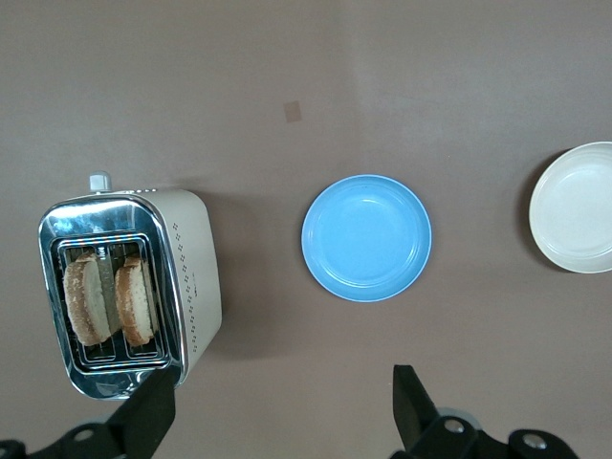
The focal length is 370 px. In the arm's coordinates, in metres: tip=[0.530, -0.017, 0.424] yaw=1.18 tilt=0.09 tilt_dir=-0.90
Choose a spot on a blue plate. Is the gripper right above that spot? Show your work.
Blue plate: pixel (366, 231)
Where the gripper would land: (314, 228)
Offset right in the image ≈ 0.082 m
Offset up in the image ≈ -0.007 m
Image right, in the arm's axes = (cos(yaw), sin(yaw)) = (cos(1.18), sin(1.18)) = (0.381, 0.925)
Image up, in the arm's axes = (-sin(yaw), cos(yaw)) = (-0.925, 0.381)
Move = offset right × image right + offset up × image up = 0.082 × (0.381, 0.925) + (-0.007) × (-0.925, 0.381) = (0.038, 0.073) m
New position = tip + move = (0.530, -0.017) + (0.038, 0.073) = (0.568, 0.056) m
Distance to move = √(0.038² + 0.073²) = 0.082 m
Lined up (within 0.02 m)? 0.082 ≥ 0.02, so no
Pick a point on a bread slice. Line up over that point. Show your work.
Bread slice: pixel (130, 296)
Where the gripper would land: (314, 228)
Offset right in the image ≈ -0.191 m
Offset up in the image ≈ -0.039 m
Image right, in the arm's axes = (cos(yaw), sin(yaw)) = (cos(1.18), sin(1.18)) = (0.381, 0.925)
Image up, in the arm's axes = (-sin(yaw), cos(yaw)) = (-0.925, 0.381)
Move = offset right × image right + offset up × image up = -0.191 × (0.381, 0.925) + (-0.039) × (-0.925, 0.381) = (-0.037, -0.192) m
New position = tip + move = (0.530, -0.017) + (-0.037, -0.192) = (0.493, -0.209) m
Distance to move = √((-0.037)² + (-0.192)²) = 0.196 m
Lined up to begin with (within 0.02 m)? 0.196 ≥ 0.02, so no
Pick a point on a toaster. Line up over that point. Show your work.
Toaster: pixel (158, 225)
Where the gripper would land: (314, 228)
Offset right in the image ≈ -0.170 m
Offset up in the image ≈ 0.033 m
Image right, in the arm's axes = (cos(yaw), sin(yaw)) = (cos(1.18), sin(1.18)) = (0.381, 0.925)
Image up, in the arm's axes = (-sin(yaw), cos(yaw)) = (-0.925, 0.381)
Move = offset right × image right + offset up × image up = -0.170 × (0.381, 0.925) + 0.033 × (-0.925, 0.381) = (-0.095, -0.145) m
New position = tip + move = (0.530, -0.017) + (-0.095, -0.145) = (0.435, -0.162) m
Distance to move = √((-0.095)² + (-0.145)²) = 0.173 m
Lined up to begin with (within 0.02 m)? 0.173 ≥ 0.02, so no
